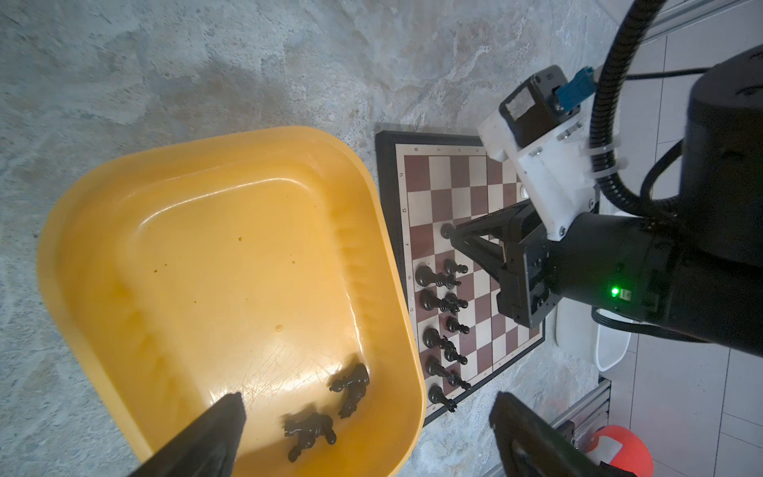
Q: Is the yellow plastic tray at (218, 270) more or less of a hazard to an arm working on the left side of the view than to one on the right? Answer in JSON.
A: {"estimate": "more"}
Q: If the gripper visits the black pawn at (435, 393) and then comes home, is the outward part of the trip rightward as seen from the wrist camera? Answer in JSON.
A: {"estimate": "yes"}
